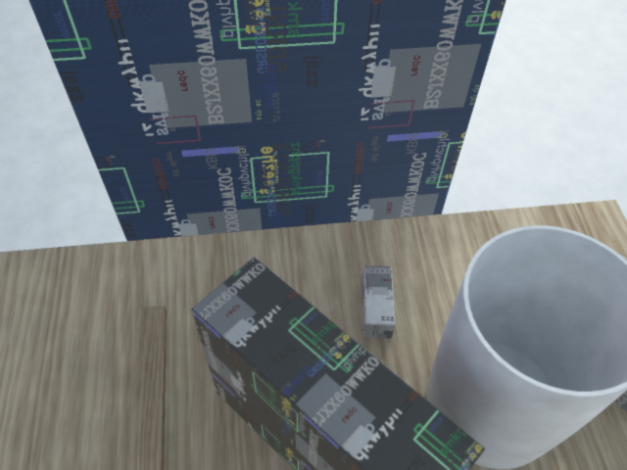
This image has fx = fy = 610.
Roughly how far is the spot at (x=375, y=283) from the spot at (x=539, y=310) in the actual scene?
Approx. 11.9 cm.
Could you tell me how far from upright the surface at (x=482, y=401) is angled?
Approx. 1°.
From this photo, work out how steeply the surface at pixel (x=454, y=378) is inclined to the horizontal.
Approx. 89°.
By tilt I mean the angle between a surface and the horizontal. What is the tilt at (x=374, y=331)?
Approx. 90°.
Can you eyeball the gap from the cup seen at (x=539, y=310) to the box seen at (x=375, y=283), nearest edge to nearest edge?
Approx. 3.7 cm.
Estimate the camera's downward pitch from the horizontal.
Approx. 54°.
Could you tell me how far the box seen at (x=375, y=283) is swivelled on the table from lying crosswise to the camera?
Approx. 88°.
